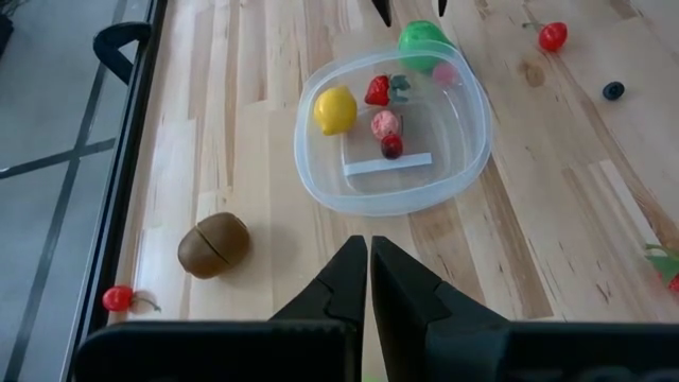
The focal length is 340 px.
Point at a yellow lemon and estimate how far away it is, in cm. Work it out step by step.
Location: (334, 109)
Endpoints: (330, 87), (340, 134)
Size in pixels = sqrt((340 - 330)^2 + (134 - 87)^2) = 48 px
Real size ≈ 4.7 cm
Distance from the camera = focal length * real size / size in pixels = 340 * 4.7 / 48 = 33.3 cm
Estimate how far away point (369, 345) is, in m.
0.273
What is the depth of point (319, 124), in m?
0.353
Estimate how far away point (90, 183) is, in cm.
173.5
